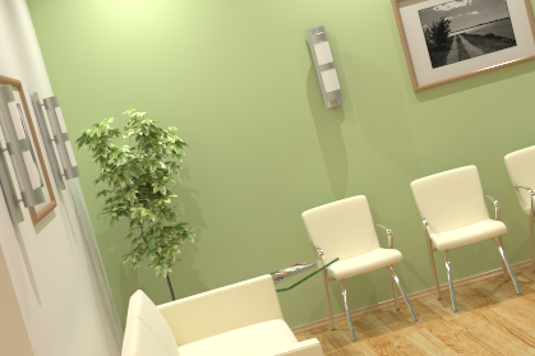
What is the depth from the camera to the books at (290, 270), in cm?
734.4
